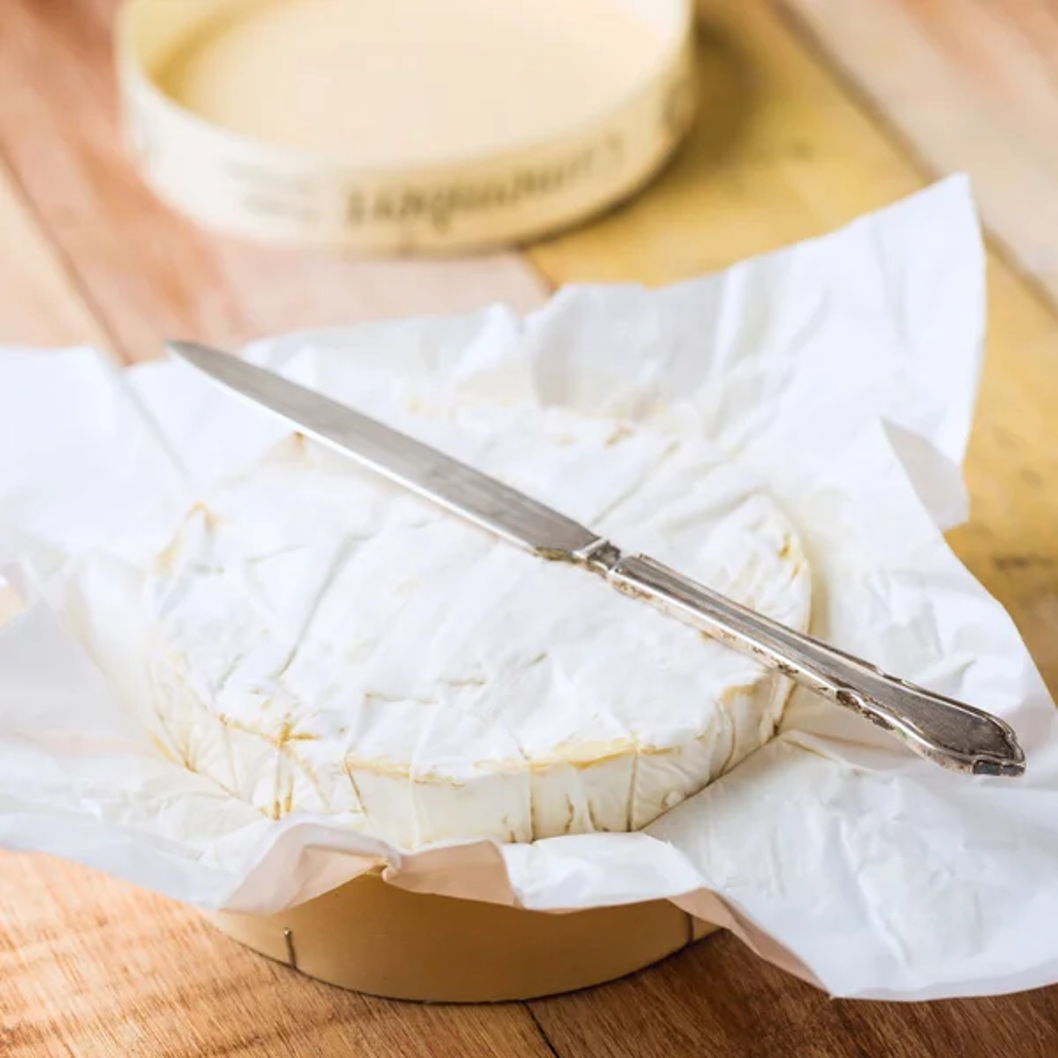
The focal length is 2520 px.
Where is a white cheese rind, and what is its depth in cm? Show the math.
Pixel: (466, 639)
Endpoints: (149, 655), (804, 618)
Size in the image = √((804 − 149)² + (655 − 618)²) = 656 px
True size ≈ 11.2 cm
Distance from the camera = focal length × true size ÷ size in the image = 2520 × 11.2 ÷ 656 = 43.0 cm
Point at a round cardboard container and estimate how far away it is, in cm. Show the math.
Pixel: (461, 942)
Endpoints: (207, 917), (711, 931)
Size in the image = √((711 − 207)² + (931 − 917)²) = 504 px
True size ≈ 8.2 cm
Distance from the camera = focal length × true size ÷ size in the image = 2520 × 8.2 ÷ 504 = 41.0 cm
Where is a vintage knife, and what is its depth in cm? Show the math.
Pixel: (633, 575)
Endpoints: (168, 342), (1021, 773)
Size in the image = √((1021 − 168)² + (773 − 342)²) = 956 px
True size ≈ 16.3 cm
Distance from the camera = focal length × true size ÷ size in the image = 2520 × 16.3 ÷ 956 = 43.0 cm
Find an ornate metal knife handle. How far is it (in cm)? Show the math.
Pixel: (824, 667)
Endpoints: (584, 551), (1021, 769)
Size in the image = √((1021 − 584)² + (769 − 551)²) = 488 px
True size ≈ 7.9 cm
Distance from the camera = focal length × true size ÷ size in the image = 2520 × 7.9 ÷ 488 = 40.8 cm
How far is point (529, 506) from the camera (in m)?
0.447
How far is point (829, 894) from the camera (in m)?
0.402
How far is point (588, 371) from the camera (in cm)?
51.7
